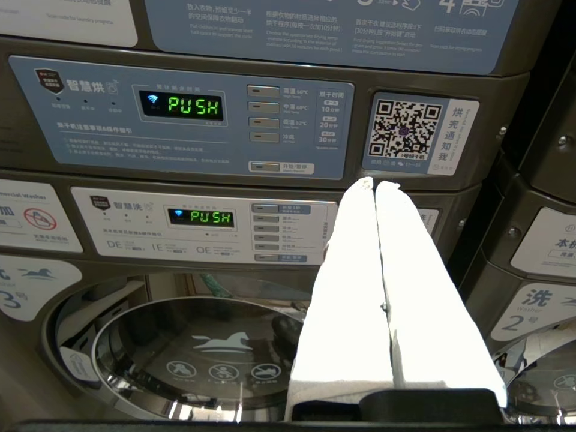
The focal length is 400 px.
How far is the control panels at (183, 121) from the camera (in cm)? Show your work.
Physical size: about 28.0 cm
Edges: (31, 109), (346, 134)
Size in pixels = sqrt((346 - 31)^2 + (134 - 109)^2) = 316 px
Depth = focal length * physical size / size in pixels = 400 * 28.0 / 316 = 35.4 cm
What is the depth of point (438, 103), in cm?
36.7
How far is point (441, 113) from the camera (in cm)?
37.5
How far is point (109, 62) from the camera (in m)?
0.319
